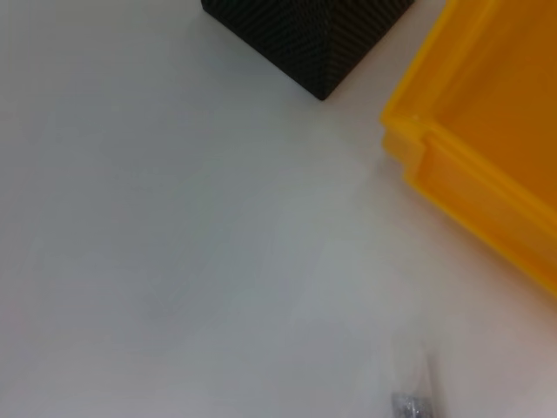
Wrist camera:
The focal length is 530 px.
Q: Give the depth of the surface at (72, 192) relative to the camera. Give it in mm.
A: 221 mm from the camera.
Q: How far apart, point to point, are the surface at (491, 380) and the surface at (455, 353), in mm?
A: Roughly 16 mm in a straight line.
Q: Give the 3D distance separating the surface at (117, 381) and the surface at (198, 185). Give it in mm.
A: About 83 mm.
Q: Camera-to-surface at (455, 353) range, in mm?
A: 202 mm from the camera.
